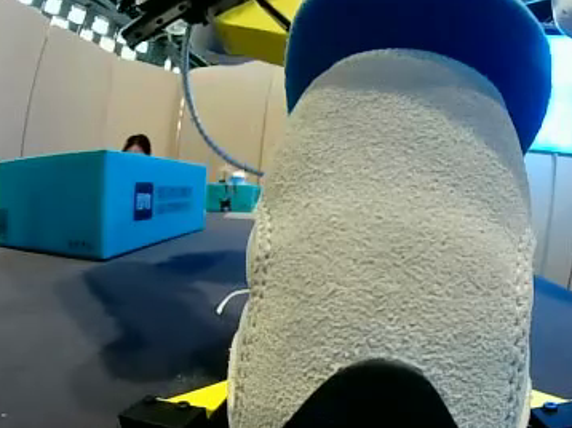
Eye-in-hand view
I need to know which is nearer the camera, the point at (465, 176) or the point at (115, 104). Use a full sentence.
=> Of the point at (465, 176) and the point at (115, 104), the one in front from the camera's view is the point at (465, 176).
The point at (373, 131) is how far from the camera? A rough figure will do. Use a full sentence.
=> Along the camera's viewing axis, the point at (373, 131) is 8 centimeters out.
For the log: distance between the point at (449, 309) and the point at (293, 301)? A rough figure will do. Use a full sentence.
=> Measured in 3D, the distance from the point at (449, 309) to the point at (293, 301) is 3 centimeters.
